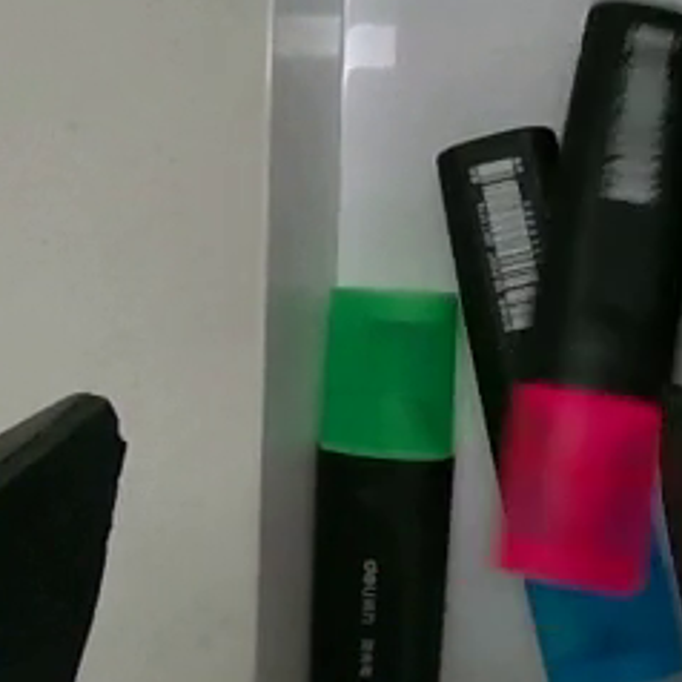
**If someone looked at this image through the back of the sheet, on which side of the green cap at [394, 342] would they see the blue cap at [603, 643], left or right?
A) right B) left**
B)

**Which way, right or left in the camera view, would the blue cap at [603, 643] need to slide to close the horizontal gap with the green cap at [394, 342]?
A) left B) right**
A)

